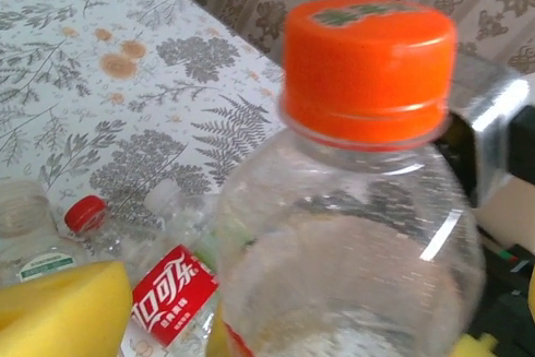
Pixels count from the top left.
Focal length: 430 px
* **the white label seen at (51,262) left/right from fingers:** left 0.179 m
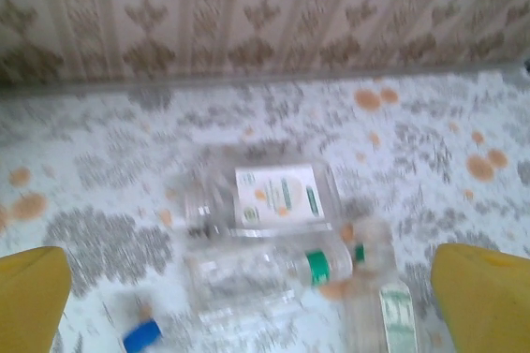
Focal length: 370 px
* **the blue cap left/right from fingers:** left 0.084 m
